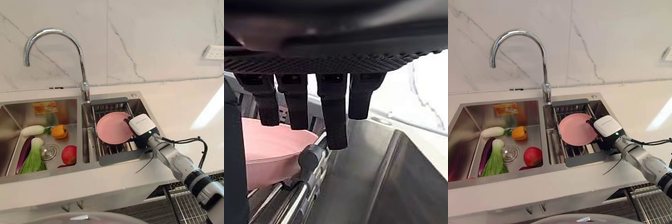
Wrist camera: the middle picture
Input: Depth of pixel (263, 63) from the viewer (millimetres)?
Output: 71 millimetres
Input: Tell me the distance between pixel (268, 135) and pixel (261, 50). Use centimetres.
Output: 19.2 centimetres
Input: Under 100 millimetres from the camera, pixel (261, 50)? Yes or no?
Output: yes
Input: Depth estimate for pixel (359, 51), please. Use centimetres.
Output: 6.5 centimetres
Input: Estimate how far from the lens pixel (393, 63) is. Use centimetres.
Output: 7.6 centimetres
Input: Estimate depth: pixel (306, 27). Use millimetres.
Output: 54 millimetres
